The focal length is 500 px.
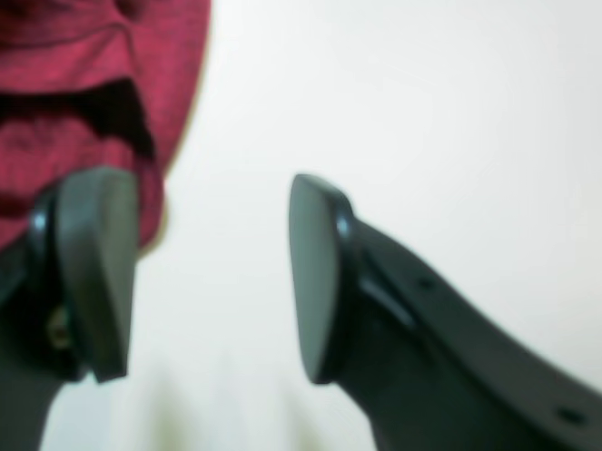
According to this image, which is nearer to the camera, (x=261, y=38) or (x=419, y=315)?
(x=419, y=315)

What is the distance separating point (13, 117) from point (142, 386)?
4.10 inches

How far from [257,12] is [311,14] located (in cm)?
2.1

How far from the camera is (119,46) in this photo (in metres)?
0.17

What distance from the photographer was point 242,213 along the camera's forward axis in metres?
0.18

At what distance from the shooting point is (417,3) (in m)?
0.21

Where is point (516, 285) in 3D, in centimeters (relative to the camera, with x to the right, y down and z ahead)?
(8.3, 2.4, 21.3)

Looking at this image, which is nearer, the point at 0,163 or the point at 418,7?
the point at 0,163

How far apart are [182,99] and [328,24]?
2.55 inches

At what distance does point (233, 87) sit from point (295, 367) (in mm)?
105

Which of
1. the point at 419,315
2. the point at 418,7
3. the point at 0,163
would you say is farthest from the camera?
the point at 418,7

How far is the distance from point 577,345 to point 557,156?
0.08 metres

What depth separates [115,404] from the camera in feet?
0.52

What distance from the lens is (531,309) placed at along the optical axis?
214 mm

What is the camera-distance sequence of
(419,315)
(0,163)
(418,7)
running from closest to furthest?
(419,315) → (0,163) → (418,7)

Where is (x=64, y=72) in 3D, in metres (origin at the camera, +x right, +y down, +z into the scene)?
(-0.080, -0.053, 0.161)

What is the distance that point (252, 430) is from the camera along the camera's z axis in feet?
0.57

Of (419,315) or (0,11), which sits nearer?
(419,315)

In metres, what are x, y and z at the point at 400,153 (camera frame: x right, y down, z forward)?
(0.037, -0.027, 0.204)

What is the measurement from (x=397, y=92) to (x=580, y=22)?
0.09m

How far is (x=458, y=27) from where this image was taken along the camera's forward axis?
0.711 feet

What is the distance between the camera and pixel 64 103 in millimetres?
165

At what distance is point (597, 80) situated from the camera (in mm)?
235
